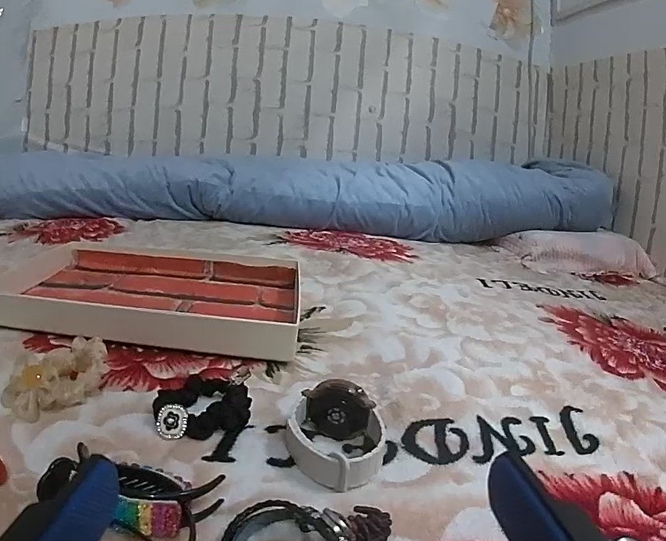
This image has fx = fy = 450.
Going straight from the surface at (595, 267) to the surface at (87, 354) covers one hundred four centimetres.
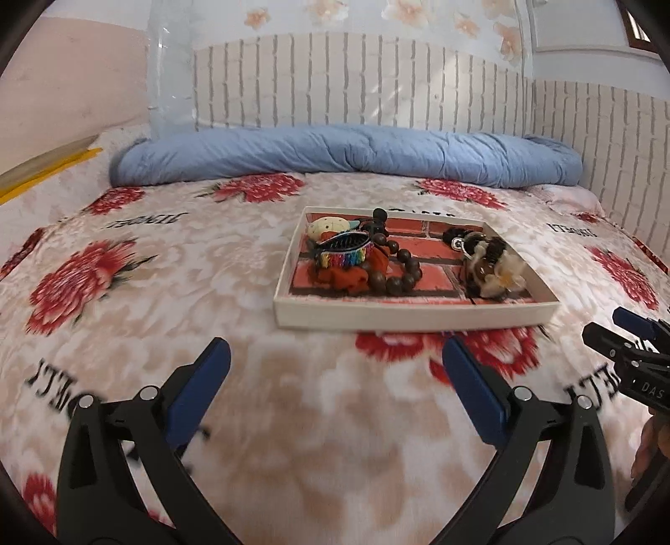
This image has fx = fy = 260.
Going straight from the surface at (244, 214) to the surface at (132, 182) covers seventy centimetres.
